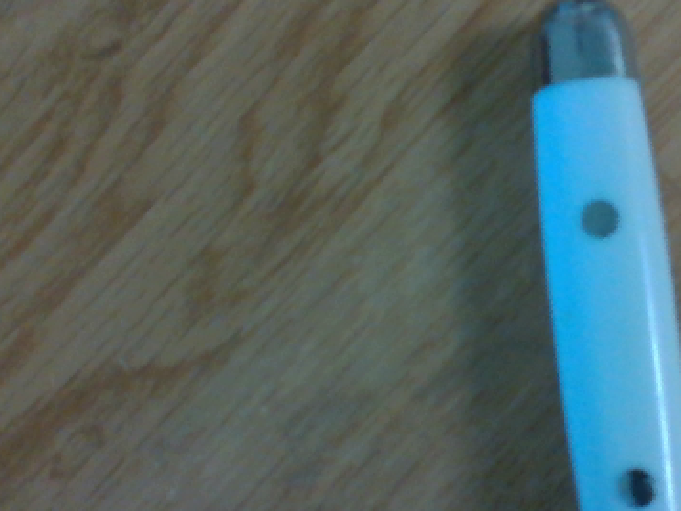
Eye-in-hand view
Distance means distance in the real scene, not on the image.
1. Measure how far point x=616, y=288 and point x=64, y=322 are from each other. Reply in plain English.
Estimated: 3.1 inches.
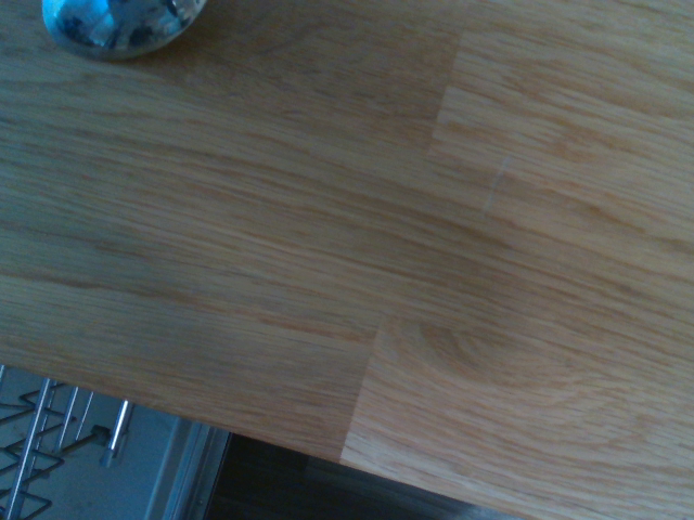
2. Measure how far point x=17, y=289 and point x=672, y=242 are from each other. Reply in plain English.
Estimated: 8.3 inches.
